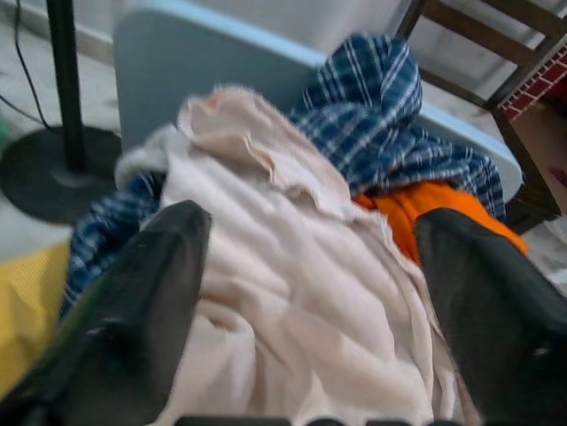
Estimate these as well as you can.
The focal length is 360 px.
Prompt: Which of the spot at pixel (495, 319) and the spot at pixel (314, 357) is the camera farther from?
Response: The spot at pixel (314, 357).

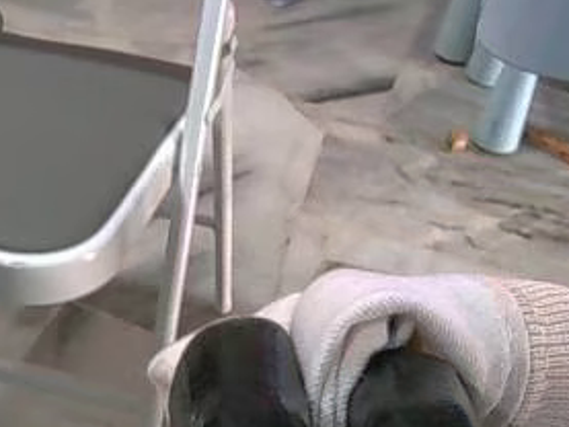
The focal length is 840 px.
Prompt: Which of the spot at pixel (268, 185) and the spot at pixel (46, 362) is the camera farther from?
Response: The spot at pixel (268, 185).

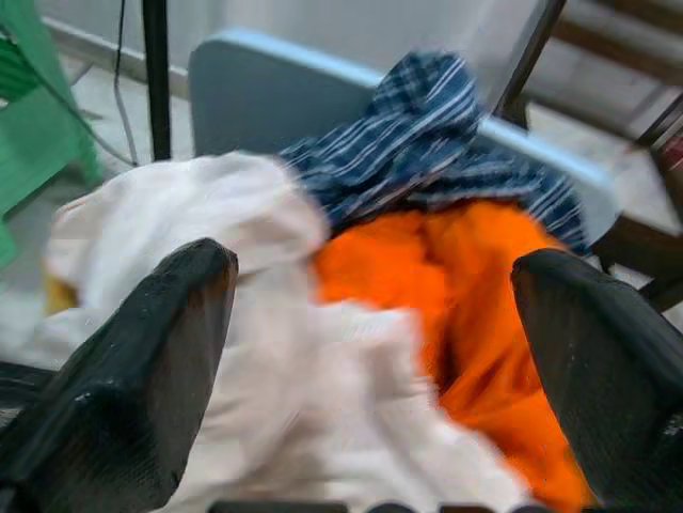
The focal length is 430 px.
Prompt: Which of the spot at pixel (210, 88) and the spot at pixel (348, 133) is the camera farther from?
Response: The spot at pixel (210, 88).

